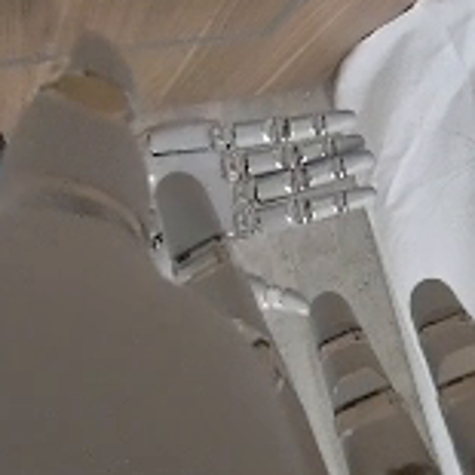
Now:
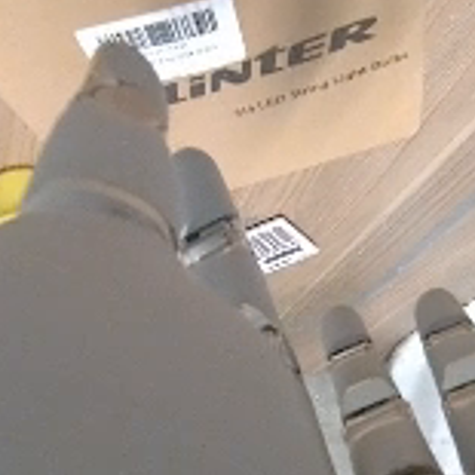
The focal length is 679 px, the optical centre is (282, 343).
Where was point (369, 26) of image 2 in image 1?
out of view
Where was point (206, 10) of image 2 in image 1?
out of view
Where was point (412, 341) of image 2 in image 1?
[358, 53]
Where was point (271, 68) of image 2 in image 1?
out of view
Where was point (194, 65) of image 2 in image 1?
out of view
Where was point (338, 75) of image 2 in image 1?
out of view
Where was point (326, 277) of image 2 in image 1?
out of view
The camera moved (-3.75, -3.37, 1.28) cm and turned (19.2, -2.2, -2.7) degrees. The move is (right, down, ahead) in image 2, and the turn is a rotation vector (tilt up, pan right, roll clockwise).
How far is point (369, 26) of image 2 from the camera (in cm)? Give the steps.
Same point in image 1: out of view, so can't triangulate
Depth by eye ≈ 23.1 cm
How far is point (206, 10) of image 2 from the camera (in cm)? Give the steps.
Same point in image 1: out of view, so can't triangulate
Depth by eye ≈ 20.8 cm
